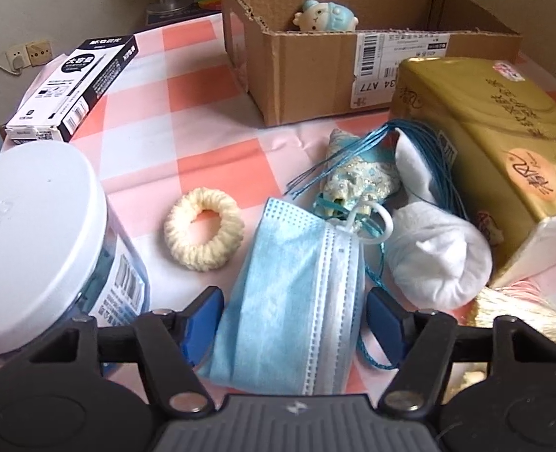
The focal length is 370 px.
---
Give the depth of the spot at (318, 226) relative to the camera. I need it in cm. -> around 14.6 cm
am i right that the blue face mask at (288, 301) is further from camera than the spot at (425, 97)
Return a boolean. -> false
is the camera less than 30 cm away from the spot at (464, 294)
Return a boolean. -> true
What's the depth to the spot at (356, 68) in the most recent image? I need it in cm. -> around 21.7 cm
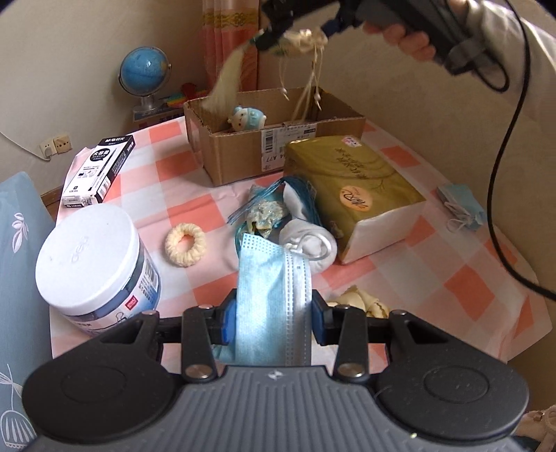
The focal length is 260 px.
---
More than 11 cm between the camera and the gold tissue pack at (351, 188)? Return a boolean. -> true
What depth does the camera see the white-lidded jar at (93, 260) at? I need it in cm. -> around 15.1 cm
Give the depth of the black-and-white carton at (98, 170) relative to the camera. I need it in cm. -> around 30.2 cm
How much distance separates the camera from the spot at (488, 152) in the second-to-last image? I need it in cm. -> around 14.5 cm
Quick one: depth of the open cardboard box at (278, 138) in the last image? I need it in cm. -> around 28.9 cm
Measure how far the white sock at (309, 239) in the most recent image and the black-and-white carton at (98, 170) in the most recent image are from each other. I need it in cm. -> around 31.0 cm
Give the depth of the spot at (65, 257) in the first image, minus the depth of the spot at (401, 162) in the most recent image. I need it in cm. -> -26.7 cm
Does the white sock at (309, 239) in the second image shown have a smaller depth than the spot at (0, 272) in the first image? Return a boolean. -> false
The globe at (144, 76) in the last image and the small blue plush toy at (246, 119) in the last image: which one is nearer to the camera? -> the small blue plush toy
